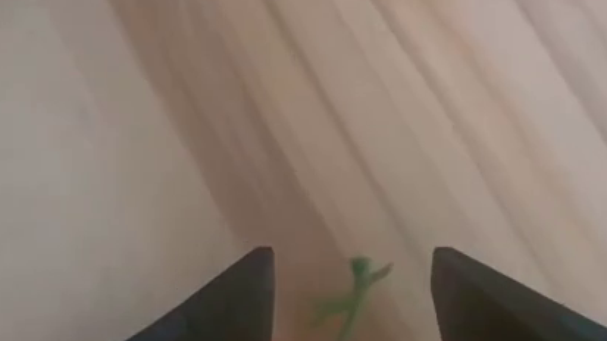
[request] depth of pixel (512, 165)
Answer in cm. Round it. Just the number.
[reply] 18
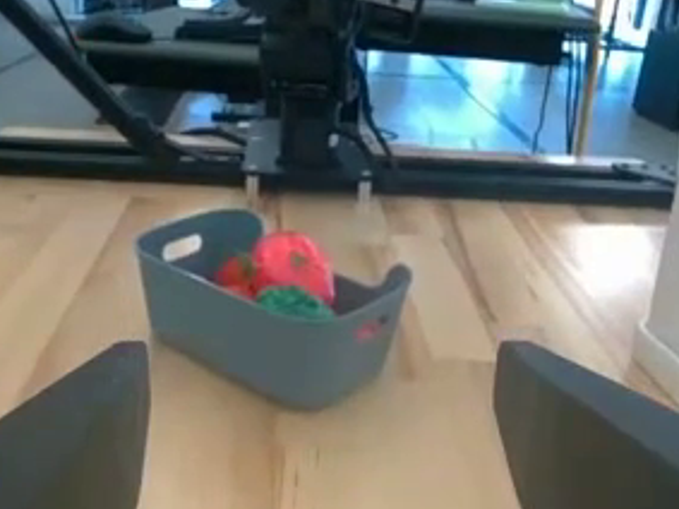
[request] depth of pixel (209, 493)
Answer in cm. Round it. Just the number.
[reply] 35
